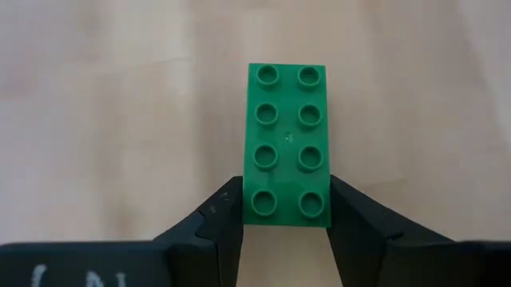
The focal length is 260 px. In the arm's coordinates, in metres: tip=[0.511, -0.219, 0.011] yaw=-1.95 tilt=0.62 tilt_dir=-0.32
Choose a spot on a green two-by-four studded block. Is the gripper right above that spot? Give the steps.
Green two-by-four studded block: pixel (287, 143)
Where the gripper would land: (281, 191)
Gap right in the picture ≈ 0.002 m
Gap up in the picture ≈ 0.014 m
Picture right, in the arm's axes = (cos(yaw), sin(yaw)) = (cos(-1.95), sin(-1.95)) = (-0.370, -0.929)
Picture up, in the arm's axes = (-sin(yaw), cos(yaw)) = (0.929, -0.370)
Move = gap right × picture right + gap up × picture up = 0.002 × (-0.370, -0.929) + 0.014 × (0.929, -0.370) = (0.012, -0.007) m
Goal = tip + move = (0.511, -0.219) + (0.012, -0.007) = (0.523, -0.226) m
Distance to move = √(0.012² + (-0.007)²) = 0.014 m
Lined up (within 0.02 m)? 0.014 < 0.02, so yes
